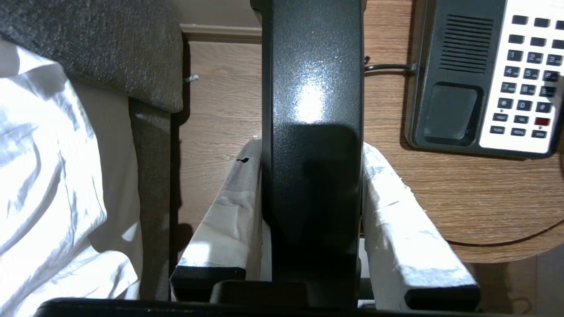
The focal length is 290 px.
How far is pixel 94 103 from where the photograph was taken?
1.340ft

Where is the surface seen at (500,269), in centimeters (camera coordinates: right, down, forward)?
(73.3, 35.8, 94.8)

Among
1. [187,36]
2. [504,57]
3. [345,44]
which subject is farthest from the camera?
[187,36]

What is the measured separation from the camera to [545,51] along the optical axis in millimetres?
295

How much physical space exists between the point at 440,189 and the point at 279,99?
30.9 centimetres

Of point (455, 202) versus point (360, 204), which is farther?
point (455, 202)

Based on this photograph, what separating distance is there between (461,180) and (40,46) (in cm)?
46.9

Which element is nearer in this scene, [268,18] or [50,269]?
[268,18]

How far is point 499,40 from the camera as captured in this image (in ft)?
0.963

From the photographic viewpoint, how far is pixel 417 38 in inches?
12.04

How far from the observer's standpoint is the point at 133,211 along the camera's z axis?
1.724 feet

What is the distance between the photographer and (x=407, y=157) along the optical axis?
1.079 ft

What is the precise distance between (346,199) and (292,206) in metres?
0.017

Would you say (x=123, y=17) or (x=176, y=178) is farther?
(x=176, y=178)

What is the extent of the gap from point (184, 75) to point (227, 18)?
0.229 meters

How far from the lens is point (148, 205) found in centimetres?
61.6

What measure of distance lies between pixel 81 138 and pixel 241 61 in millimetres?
661

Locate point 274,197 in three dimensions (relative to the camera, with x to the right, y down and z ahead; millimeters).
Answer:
(-2, 11, 88)

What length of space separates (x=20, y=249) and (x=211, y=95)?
0.686 m

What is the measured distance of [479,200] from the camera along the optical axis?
1.082 ft

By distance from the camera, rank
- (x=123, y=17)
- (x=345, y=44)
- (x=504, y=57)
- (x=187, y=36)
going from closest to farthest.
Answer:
(x=345, y=44) → (x=504, y=57) → (x=123, y=17) → (x=187, y=36)

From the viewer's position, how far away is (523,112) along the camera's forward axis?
299 mm

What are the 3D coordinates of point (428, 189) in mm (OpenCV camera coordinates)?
(170, 31, 328)
